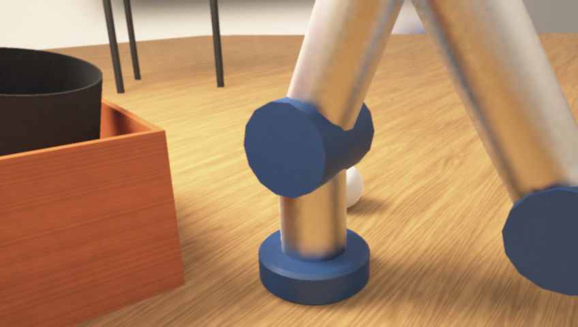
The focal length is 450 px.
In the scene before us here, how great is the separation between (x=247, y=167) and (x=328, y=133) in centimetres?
46.8

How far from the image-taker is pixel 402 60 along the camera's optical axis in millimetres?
2435

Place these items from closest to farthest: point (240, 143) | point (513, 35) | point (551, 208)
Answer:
point (513, 35) < point (551, 208) < point (240, 143)

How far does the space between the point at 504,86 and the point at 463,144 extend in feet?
2.062

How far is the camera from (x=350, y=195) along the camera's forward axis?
2.037 feet

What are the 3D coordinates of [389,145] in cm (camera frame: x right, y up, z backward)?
(20.9, 3.8, -94.4)

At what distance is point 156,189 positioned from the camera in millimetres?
440

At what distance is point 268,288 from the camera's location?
460 millimetres

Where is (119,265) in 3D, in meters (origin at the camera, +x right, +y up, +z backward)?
(-0.163, -0.098, -0.438)

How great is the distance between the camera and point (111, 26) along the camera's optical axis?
1656mm

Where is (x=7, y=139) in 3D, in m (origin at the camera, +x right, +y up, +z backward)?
(-0.263, 0.022, -0.425)

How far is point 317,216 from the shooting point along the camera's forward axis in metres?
0.434

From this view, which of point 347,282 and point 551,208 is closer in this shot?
point 551,208

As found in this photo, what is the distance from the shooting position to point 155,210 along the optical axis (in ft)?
1.460

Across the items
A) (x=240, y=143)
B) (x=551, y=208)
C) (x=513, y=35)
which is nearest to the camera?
(x=513, y=35)

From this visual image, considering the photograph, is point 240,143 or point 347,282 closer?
point 347,282

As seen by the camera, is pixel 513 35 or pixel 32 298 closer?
pixel 513 35

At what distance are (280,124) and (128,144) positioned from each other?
0.141 meters

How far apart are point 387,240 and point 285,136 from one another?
0.766ft

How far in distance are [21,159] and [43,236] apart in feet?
0.233

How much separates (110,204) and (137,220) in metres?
0.032

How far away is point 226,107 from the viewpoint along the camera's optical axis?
1399mm

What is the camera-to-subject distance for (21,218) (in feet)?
1.243
